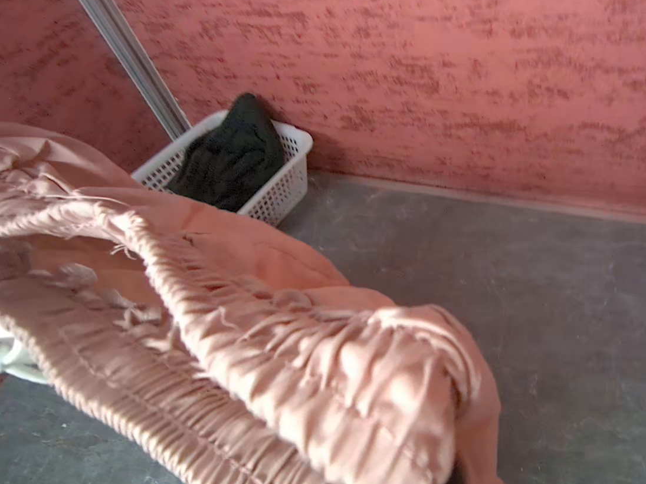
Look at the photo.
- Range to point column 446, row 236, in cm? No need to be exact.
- 61 cm.
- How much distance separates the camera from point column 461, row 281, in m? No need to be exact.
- 0.56 m.
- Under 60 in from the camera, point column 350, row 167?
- Yes.
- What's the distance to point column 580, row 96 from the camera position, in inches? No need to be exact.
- 18 in.
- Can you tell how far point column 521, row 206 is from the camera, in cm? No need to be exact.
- 60 cm.
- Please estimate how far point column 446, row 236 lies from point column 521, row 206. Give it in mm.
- 134 mm.
